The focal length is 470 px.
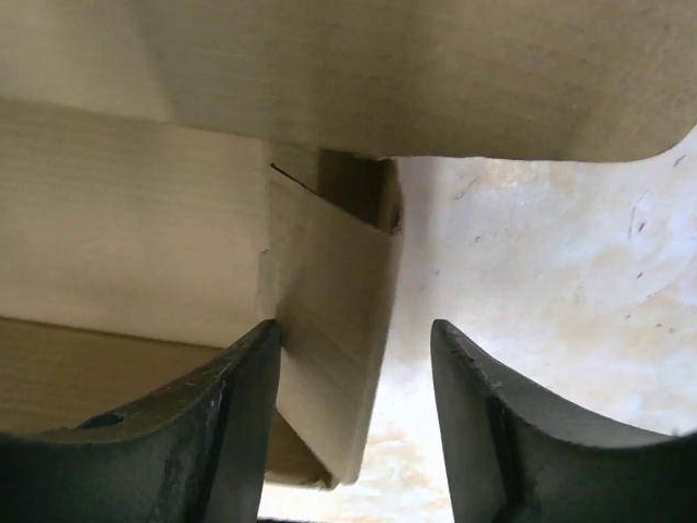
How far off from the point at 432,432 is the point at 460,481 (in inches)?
4.05

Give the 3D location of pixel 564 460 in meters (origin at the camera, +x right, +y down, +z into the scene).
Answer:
(0.024, 0.022, 0.052)

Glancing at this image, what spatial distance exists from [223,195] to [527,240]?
0.102m

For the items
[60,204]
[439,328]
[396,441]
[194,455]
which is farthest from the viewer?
[396,441]

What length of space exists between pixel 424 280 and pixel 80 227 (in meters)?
0.121

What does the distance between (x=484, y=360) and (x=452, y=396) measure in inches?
0.59

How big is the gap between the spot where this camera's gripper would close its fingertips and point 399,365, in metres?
0.047

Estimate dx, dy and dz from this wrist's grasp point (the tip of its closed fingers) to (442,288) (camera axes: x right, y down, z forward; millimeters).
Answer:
(32, -12, 20)

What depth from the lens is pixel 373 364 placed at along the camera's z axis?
12.3 centimetres

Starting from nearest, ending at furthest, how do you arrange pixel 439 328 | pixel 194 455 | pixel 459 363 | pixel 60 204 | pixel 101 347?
pixel 194 455 → pixel 459 363 → pixel 439 328 → pixel 60 204 → pixel 101 347

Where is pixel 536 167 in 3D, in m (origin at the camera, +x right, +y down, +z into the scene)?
(0.059, -0.029, 0.144)

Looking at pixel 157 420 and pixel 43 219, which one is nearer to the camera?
pixel 157 420

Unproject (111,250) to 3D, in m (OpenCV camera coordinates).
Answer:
(-0.083, -0.004, 0.168)

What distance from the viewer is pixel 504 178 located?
5.79 inches

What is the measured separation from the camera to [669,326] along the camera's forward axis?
0.168 metres

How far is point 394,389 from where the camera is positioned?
0.194m

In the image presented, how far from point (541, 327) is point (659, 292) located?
0.042 m

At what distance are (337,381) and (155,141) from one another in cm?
9.3

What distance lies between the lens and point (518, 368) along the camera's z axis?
0.184 m

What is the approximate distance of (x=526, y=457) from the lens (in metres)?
0.064

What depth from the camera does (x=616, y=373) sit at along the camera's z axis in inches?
7.11

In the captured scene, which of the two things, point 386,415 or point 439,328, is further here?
point 386,415

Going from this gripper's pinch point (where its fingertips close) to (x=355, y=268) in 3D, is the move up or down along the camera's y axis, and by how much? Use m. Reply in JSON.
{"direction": "up", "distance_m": 0.020}

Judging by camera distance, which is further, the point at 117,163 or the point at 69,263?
the point at 69,263

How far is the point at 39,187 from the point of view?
159 millimetres

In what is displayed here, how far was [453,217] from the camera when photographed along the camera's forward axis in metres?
0.155

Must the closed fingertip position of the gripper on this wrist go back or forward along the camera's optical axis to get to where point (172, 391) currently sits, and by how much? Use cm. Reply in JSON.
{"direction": "back", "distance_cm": 5.9}
